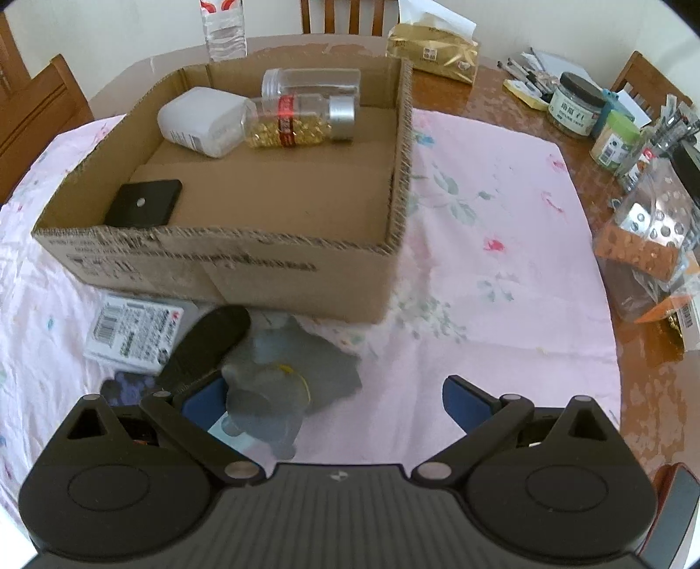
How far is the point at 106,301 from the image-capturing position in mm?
198

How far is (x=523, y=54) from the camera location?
30.06 inches

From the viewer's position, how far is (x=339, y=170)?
241mm

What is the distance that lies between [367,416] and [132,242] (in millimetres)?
161

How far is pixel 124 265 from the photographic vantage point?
16.8 cm

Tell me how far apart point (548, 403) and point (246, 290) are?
0.662 feet

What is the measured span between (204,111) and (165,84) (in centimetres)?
9.4

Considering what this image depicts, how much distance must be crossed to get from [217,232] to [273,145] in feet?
0.540

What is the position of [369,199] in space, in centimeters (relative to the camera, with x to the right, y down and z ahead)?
(2.2, -7.2, 22.5)

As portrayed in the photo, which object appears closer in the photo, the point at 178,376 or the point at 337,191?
the point at 178,376

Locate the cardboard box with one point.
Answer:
(228, 258)

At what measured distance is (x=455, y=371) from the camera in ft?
0.610

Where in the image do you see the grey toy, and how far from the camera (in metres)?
(280, 385), 0.118 metres

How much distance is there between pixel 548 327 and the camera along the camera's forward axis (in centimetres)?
19.8

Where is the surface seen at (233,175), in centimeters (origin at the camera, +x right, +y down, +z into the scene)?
(-8.6, -10.1, 24.1)

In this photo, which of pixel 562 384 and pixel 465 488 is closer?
pixel 465 488

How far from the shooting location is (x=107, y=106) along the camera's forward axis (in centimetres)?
37.9

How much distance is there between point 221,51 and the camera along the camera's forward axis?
1.186 ft

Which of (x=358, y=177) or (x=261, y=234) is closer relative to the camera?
(x=261, y=234)

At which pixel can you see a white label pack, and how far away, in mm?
[131, 332], 188 mm
